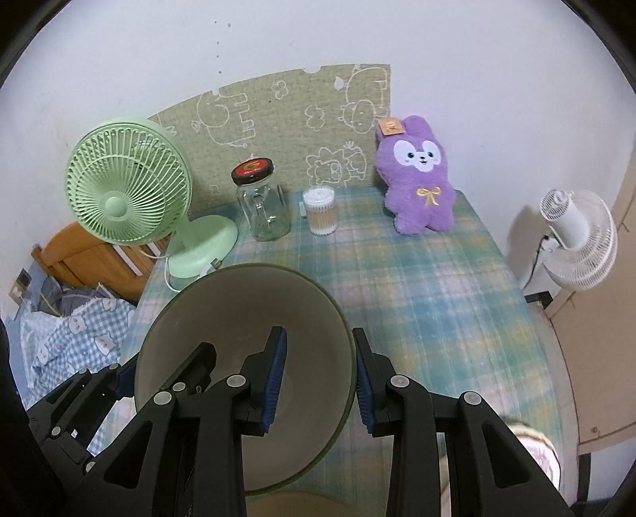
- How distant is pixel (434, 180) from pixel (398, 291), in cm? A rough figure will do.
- about 20 centimeters
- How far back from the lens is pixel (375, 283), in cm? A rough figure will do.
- about 36 centimeters
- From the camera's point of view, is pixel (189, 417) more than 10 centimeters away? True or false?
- false
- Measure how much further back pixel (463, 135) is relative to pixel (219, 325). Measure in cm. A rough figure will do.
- about 24 centimeters
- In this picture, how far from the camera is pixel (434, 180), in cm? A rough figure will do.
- about 36 centimeters
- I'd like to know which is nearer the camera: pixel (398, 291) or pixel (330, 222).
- pixel (398, 291)
